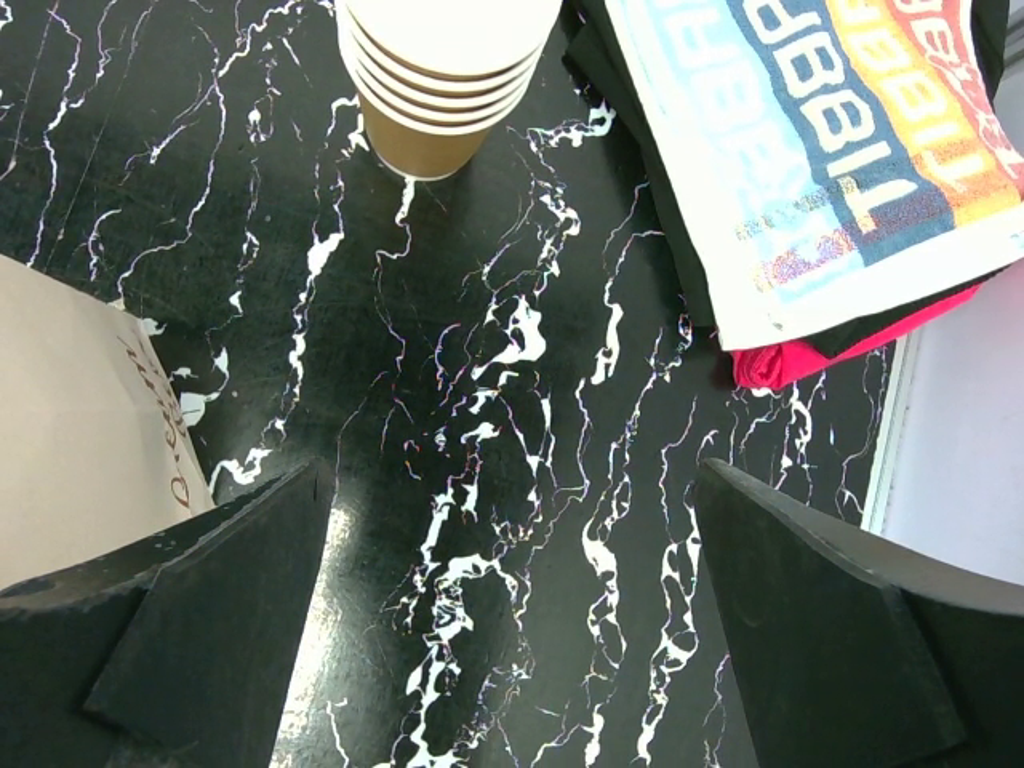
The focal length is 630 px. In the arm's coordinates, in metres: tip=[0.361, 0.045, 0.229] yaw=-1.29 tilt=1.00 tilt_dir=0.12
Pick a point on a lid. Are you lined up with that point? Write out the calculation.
Lid: at (456, 39)
Where the gripper would land, going straight down: (429, 465)
Offset right in the image ≈ -0.004 m
Offset up in the image ≈ 0.158 m
Image right, in the arm's axes = (cos(yaw), sin(yaw)) = (cos(-1.29), sin(-1.29)) = (0.277, -0.961)
Image up, in the arm's axes = (-sin(yaw), cos(yaw)) = (0.961, 0.277)
Move = offset right × image right + offset up × image up = -0.004 × (0.277, -0.961) + 0.158 × (0.961, 0.277) = (0.151, 0.048) m
Target = tip + move = (0.361, 0.045) + (0.151, 0.048) = (0.512, 0.093) m
Distance to move = √(0.151² + 0.048²) = 0.158 m
Lined up (within 0.02 m)? 0.158 ≥ 0.02, so no
